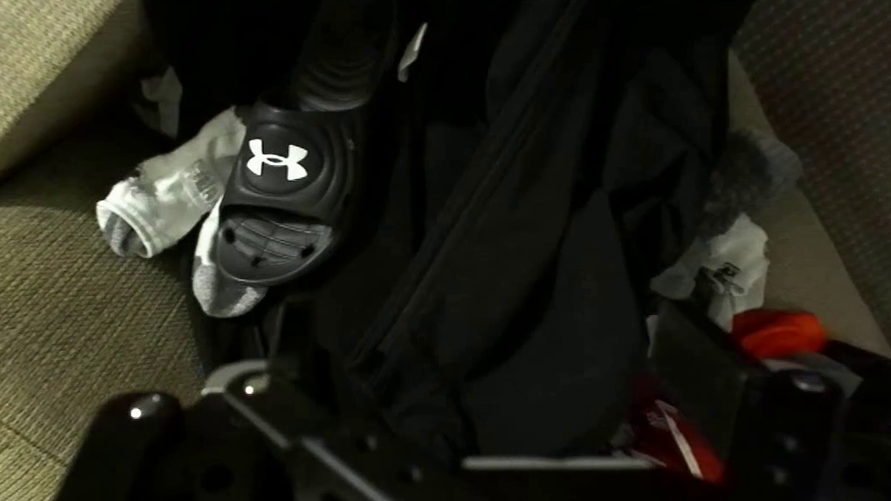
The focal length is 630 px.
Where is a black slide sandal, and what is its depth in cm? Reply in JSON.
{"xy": [297, 179], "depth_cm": 49.4}
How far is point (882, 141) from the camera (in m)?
1.160
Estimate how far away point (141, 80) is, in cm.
62.8
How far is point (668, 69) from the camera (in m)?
0.551
